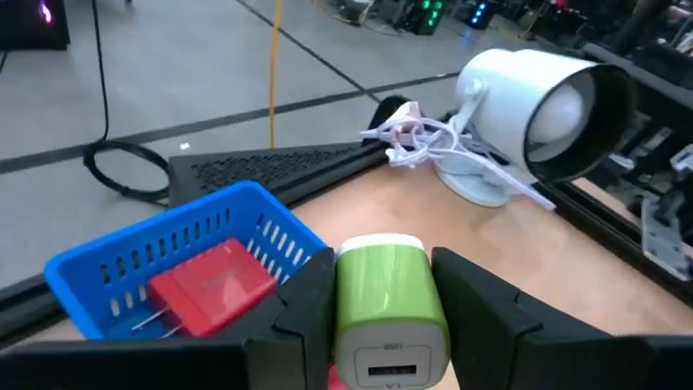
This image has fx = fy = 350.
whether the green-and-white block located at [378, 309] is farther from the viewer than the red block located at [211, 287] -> No.
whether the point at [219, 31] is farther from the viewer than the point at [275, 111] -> Yes.
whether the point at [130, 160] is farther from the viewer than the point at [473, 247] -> Yes.
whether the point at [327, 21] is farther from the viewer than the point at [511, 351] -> Yes.
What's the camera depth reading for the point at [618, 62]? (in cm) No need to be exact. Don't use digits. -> Seventy-seven centimetres.
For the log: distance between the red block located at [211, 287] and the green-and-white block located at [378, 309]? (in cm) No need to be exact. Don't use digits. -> Fourteen centimetres.
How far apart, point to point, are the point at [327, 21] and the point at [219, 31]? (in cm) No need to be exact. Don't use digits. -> One hundred forty-one centimetres.
